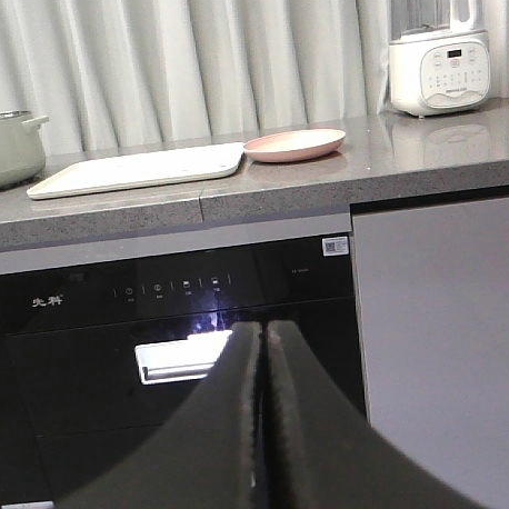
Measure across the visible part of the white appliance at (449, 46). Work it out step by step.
Real size ≈ 19.7 cm
Edges: (390, 46), (487, 46)
Size in pixels = 487 - 390 = 97 px
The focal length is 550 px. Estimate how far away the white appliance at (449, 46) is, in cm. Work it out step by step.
Distance = focal length × real size / size in pixels = 550 × 19.7 / 97 = 111.7 cm
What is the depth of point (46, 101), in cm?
142.0
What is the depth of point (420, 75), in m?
1.178
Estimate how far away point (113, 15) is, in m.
1.356
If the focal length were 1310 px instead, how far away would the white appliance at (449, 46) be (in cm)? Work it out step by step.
Distance = focal length × real size / size in pixels = 1310 × 19.7 / 97 = 266.1 cm
